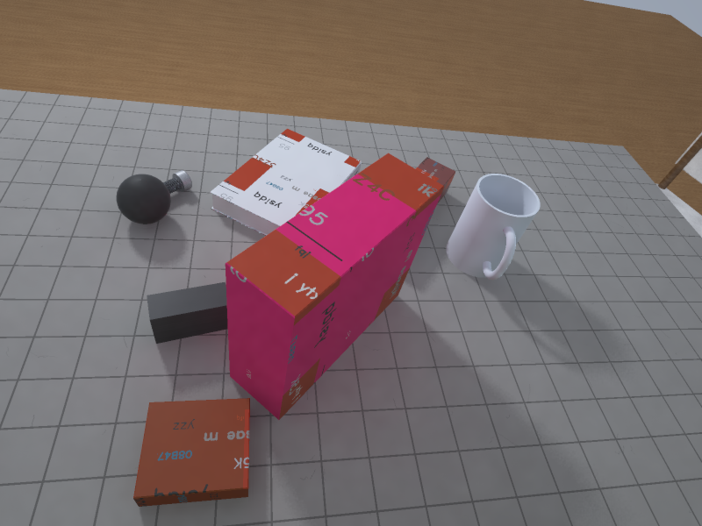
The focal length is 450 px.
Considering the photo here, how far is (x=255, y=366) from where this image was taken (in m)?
0.370

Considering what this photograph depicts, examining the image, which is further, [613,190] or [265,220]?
[613,190]

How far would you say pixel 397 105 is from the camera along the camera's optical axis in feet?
8.594

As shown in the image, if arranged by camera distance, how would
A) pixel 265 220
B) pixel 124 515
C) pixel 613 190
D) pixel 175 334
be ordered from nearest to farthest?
pixel 124 515, pixel 175 334, pixel 265 220, pixel 613 190

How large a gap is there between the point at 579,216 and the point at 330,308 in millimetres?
525

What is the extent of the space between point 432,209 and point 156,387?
0.975 ft

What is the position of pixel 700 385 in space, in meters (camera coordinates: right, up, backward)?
(0.402, -0.141, -0.519)

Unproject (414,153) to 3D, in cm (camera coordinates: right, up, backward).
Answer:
(10.2, 17.6, -72.7)

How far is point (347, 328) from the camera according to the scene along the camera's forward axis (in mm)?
414

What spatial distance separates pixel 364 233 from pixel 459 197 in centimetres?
36.7

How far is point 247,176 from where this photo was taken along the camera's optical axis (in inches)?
22.63

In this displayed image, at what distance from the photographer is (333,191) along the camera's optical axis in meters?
0.372

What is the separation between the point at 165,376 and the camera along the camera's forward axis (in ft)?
1.357

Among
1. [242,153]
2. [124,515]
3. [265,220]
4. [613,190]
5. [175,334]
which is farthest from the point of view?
[613,190]

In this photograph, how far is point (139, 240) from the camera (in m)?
0.511

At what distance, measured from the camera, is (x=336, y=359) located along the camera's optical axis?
1.492 ft

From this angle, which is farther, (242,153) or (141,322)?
(242,153)

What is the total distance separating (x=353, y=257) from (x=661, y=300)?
0.499m

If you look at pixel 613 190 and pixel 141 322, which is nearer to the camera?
pixel 141 322

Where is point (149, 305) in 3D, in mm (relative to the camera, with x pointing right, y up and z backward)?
(-184, -39, -412)

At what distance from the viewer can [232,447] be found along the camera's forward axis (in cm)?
36.0

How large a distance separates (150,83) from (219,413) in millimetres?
2381

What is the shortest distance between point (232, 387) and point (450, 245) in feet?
1.039
